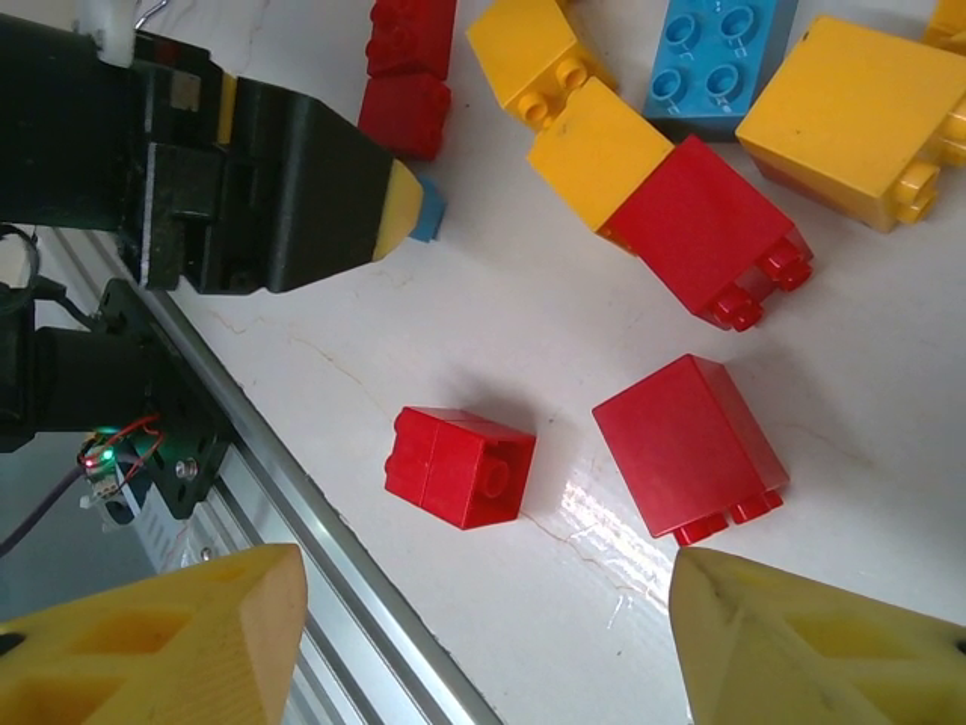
Operator: How far would the fingers have to move in a straight line to touch the blue lego at (722, 46)?
Robot: about 0.158 metres
Operator: Whether the yellow brick at (598, 150) is to the gripper's right. Answer yes or no.
Robot: yes
Operator: how far should the hand go to the side and up or down to be in front of the yellow lego at (856, 121)
Robot: right by 0.084 metres, then up by 0.061 metres
Operator: how far ahead of the gripper tips is the red lego at (696, 459) along its axis
Robot: about 0.053 metres
Operator: To center the gripper on the red lego at (696, 459), go left or right?
Robot: right
Operator: How far above or below the gripper's pointing line is the yellow brick at (598, 150) in the wrist camera image?
Robot: up by 0.050 metres
